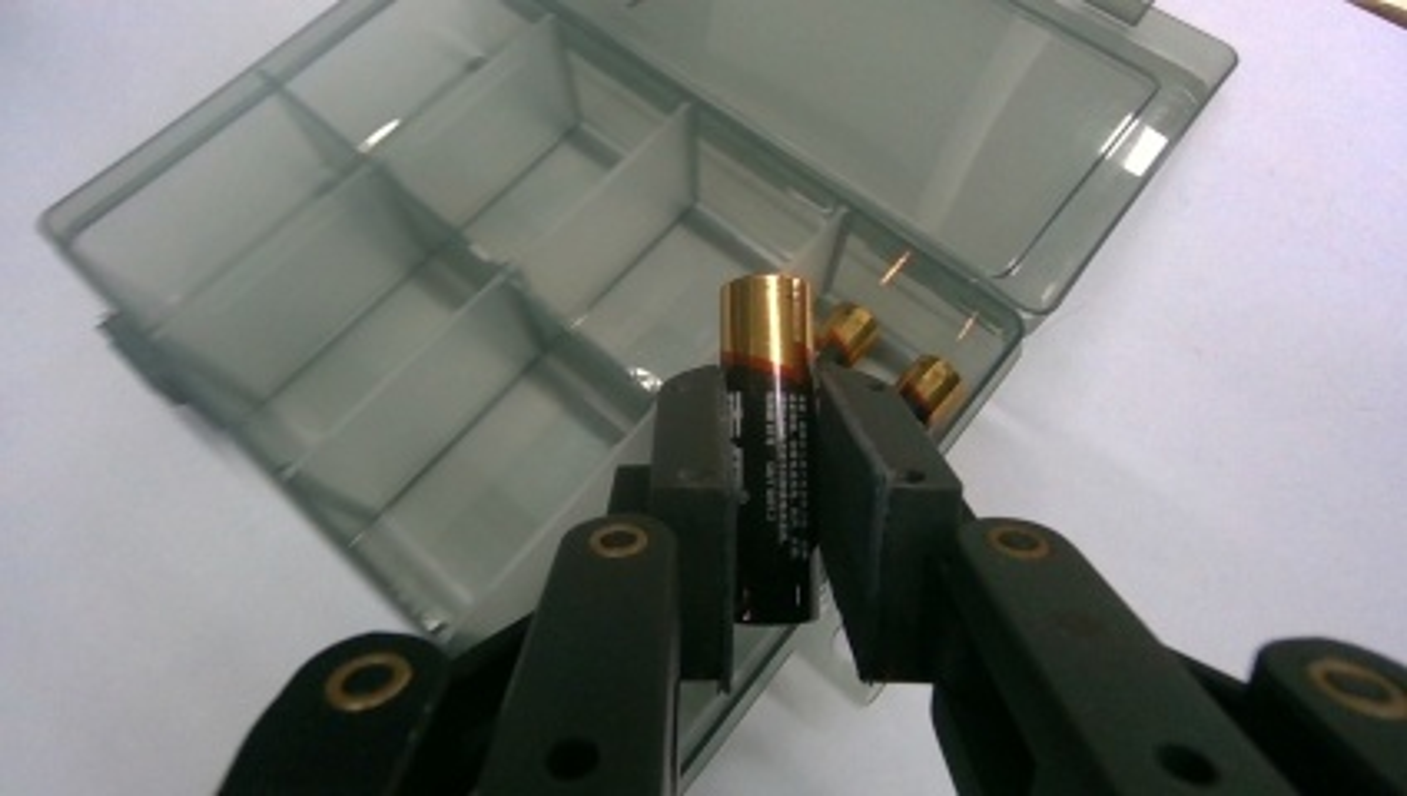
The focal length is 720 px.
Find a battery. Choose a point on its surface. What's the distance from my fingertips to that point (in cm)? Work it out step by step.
Where the fingertips would meet: at (759, 439), depth ≈ 11.2 cm
Battery: at (764, 356), depth ≈ 10.2 cm
Ahead = object depth - fingertip depth = 10.2 - 11.2 = -1.0 cm
Right of the fingertips ≈ 0.0 cm
Down from the fingertips ≈ -1.2 cm
Distance = √(ahead² + right² + down²) = √((-1.0)² + 0.0² + (-1.2)²) = 1.6 cm
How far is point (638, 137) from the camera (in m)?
0.226
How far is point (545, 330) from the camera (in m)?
0.185
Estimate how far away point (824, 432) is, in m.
0.097
